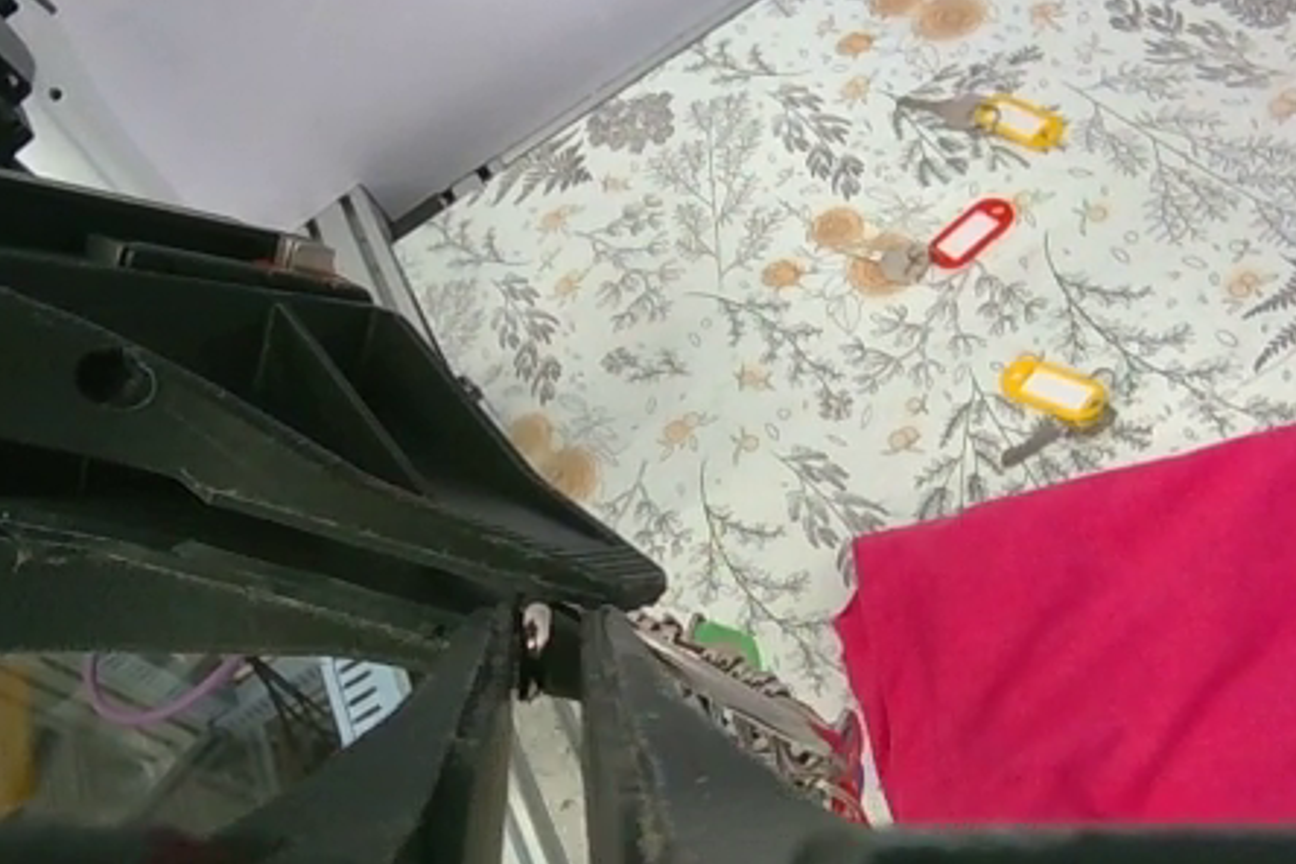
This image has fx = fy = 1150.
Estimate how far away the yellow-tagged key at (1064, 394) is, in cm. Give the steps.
True span ≈ 4.7 cm
Endpoints: (1006, 372), (1104, 409)
Span in pixels = √((1104 − 1006)² + (409 − 372)²) = 105 px
Depth = focal length × true span / span in pixels = 1150 × 4.7 / 105 = 51.5 cm
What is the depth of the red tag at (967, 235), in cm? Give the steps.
True span ≈ 4.9 cm
Endpoints: (934, 263), (1008, 202)
Span in pixels = √((1008 − 934)² + (263 − 202)²) = 96 px
Depth = focal length × true span / span in pixels = 1150 × 4.9 / 96 = 58.7 cm
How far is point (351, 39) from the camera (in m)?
0.742
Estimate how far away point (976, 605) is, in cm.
46.1
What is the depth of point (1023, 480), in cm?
50.4
